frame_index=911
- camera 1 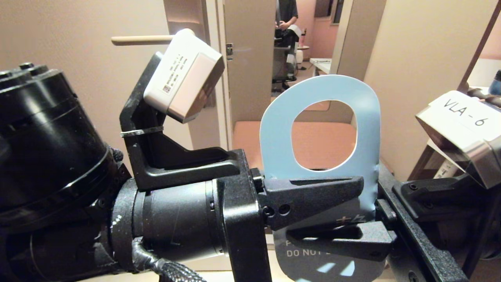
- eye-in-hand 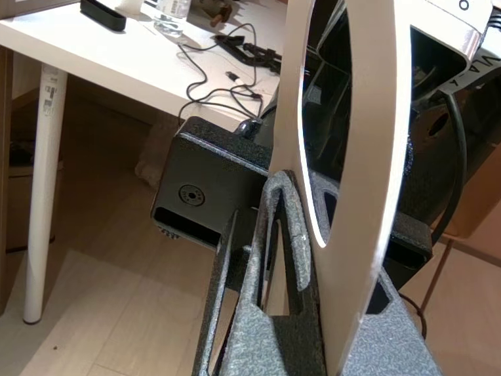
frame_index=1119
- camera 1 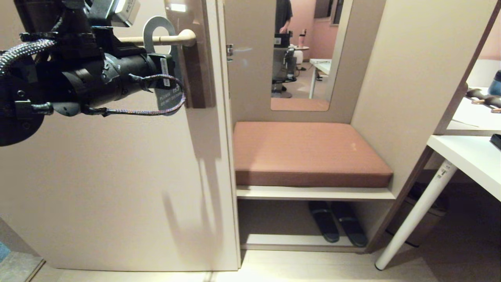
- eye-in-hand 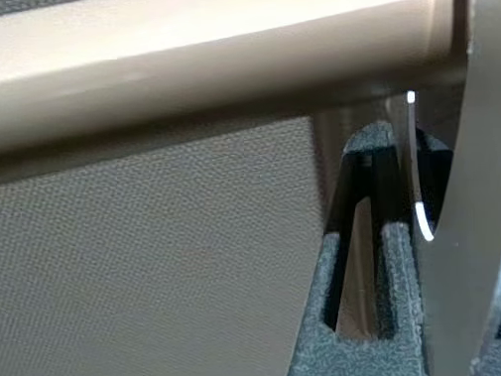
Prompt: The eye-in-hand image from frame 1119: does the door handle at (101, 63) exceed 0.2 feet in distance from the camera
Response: Yep

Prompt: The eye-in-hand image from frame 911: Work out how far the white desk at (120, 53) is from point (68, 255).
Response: 2.5 feet

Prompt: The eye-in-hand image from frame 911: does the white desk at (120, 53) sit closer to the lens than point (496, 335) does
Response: Yep

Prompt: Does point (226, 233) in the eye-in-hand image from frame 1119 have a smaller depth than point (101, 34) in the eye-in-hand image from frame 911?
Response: Yep

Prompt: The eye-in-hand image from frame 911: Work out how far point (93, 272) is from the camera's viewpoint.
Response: 4.0 feet

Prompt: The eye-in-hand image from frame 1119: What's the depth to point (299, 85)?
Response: 0.3 feet

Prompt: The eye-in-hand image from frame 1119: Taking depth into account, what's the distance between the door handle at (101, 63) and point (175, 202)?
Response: 0.3 feet

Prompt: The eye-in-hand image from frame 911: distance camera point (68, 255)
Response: 4.1 feet

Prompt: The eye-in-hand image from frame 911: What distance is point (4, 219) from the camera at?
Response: 2.8 feet

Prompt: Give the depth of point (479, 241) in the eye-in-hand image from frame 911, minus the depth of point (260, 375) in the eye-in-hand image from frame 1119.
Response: 6.1 feet

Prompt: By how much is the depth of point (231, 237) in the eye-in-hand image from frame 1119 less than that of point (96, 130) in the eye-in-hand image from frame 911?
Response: 5.1 feet

